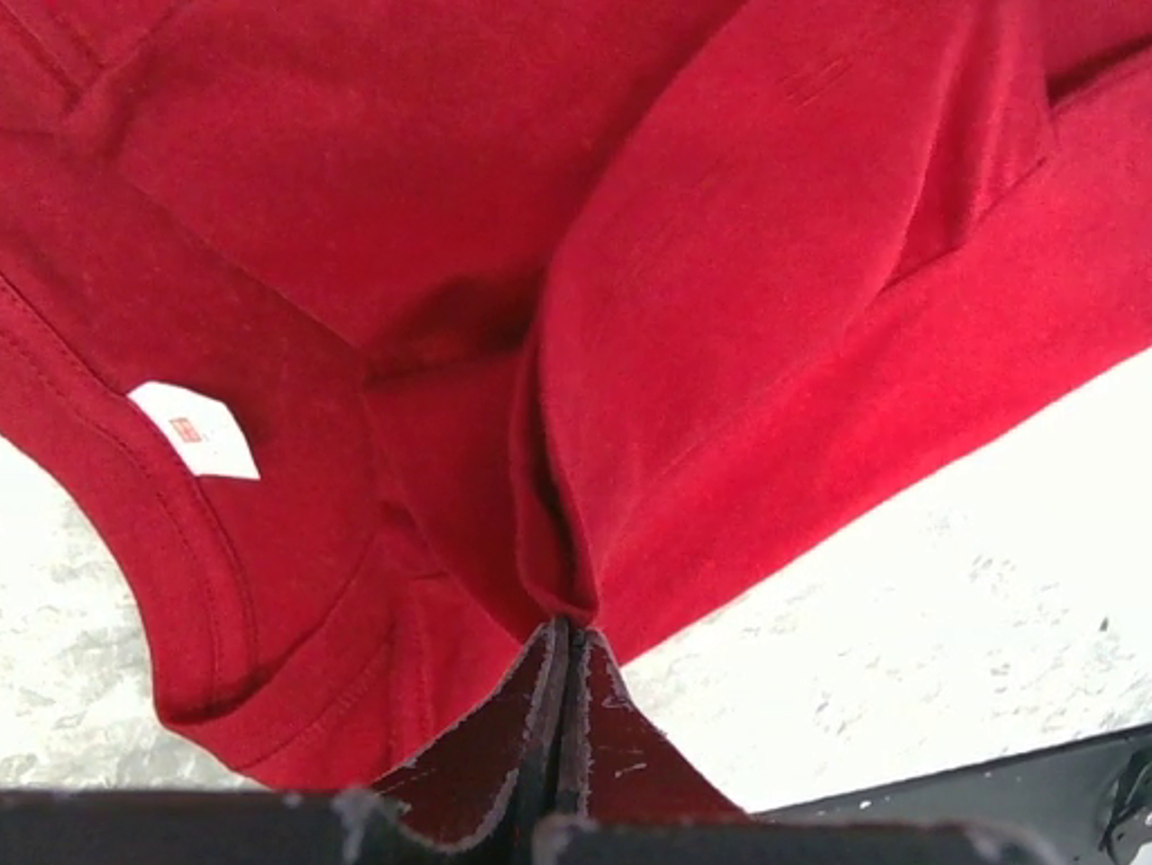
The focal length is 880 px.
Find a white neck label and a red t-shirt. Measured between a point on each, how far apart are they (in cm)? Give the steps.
White neck label: pixel (200, 430), depth ≈ 20.5 cm
Red t-shirt: pixel (576, 306), depth ≈ 19.4 cm
Difference across the image ≈ 9.2 cm
Depth difference = 20.5 − 19.4 = 1.1 cm
Straight-line distance = √(difference across the image² + depth difference²) = √(9.2² + 1.1²) = 9.3 cm
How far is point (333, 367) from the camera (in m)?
0.215
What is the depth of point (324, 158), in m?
0.191
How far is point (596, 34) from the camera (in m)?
0.206
